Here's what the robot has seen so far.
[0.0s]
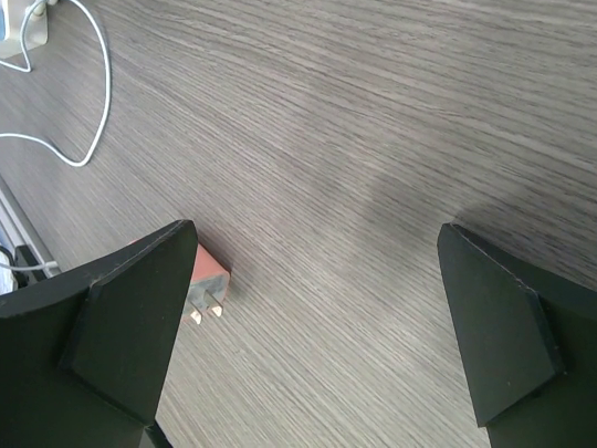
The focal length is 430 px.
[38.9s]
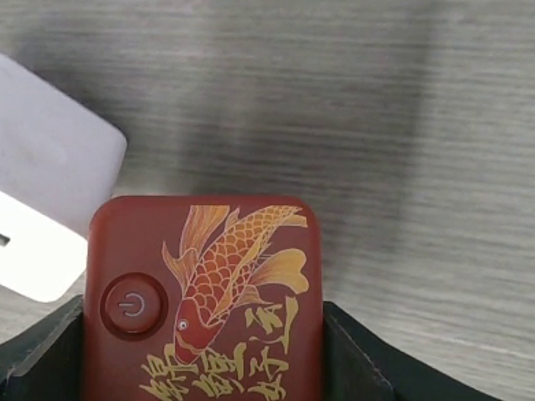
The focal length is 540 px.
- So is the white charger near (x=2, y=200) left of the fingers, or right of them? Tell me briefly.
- Left, that's it.
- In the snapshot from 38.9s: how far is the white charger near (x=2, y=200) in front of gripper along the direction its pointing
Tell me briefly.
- Roughly 0.5in ahead of the tips.
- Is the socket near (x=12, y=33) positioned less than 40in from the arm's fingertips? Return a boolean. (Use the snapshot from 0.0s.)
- true
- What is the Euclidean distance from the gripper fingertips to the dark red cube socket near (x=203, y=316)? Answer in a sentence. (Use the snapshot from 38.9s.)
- I estimate 1.1in.
